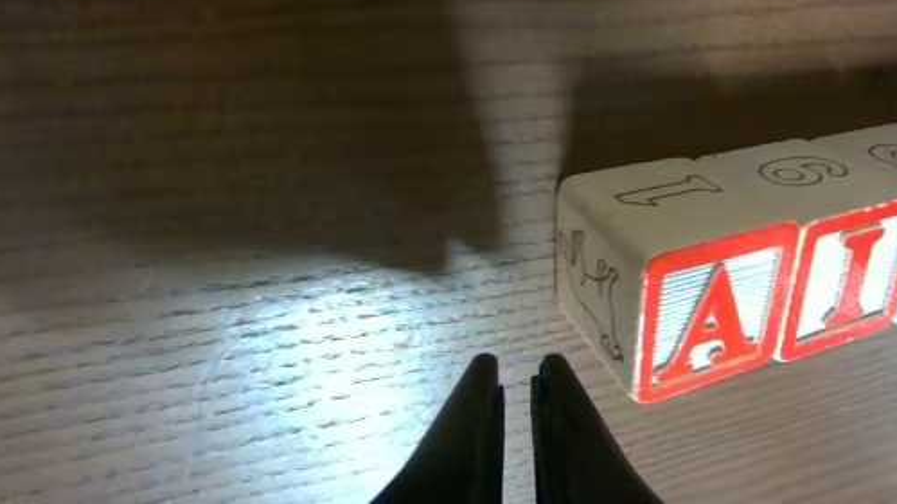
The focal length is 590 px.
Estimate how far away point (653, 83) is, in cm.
10.8
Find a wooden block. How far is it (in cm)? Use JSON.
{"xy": [674, 249], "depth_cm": 8.5}
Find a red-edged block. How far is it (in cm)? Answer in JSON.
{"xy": [718, 281], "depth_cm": 9.0}
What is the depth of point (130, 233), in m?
0.084
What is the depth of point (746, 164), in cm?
11.3
